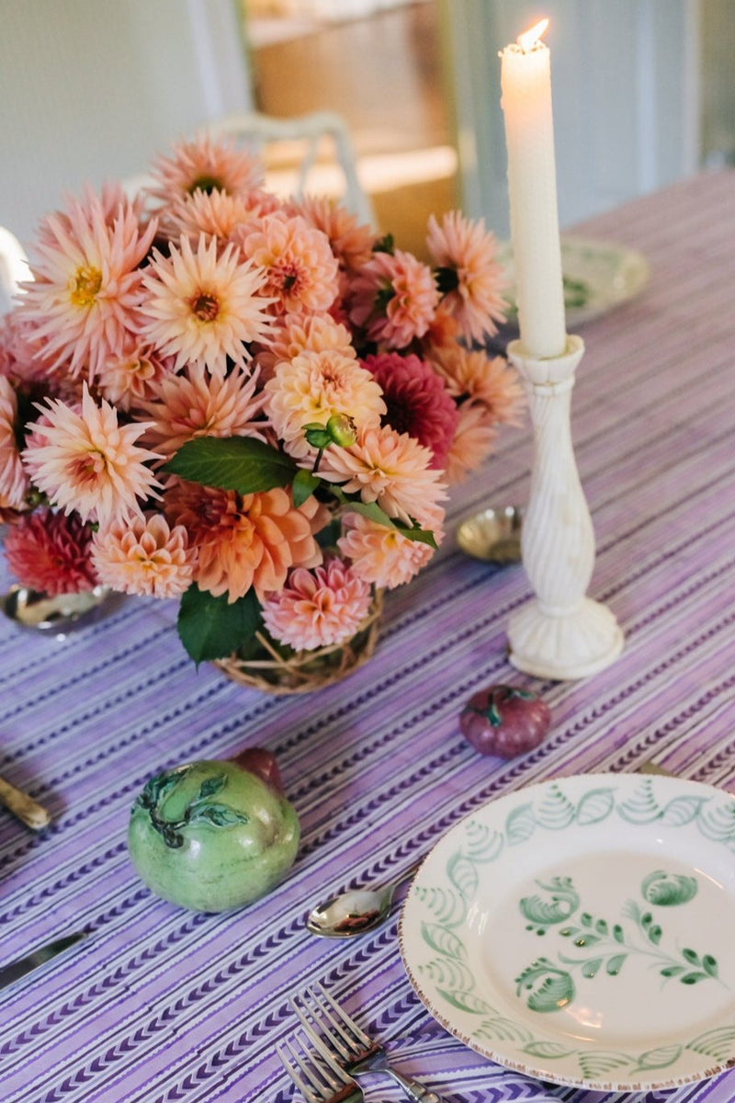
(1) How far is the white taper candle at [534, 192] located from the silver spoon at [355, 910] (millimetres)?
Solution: 476 mm
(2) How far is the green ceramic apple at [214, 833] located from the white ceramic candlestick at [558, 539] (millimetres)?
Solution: 334 mm
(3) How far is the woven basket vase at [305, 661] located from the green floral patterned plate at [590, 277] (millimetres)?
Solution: 781 mm
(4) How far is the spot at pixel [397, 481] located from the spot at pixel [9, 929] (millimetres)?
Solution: 390 mm
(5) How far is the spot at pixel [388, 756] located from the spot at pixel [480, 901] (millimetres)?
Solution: 177 mm
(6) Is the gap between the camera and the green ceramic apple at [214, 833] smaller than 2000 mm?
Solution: yep
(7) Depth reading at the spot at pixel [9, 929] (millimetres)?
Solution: 1093 mm
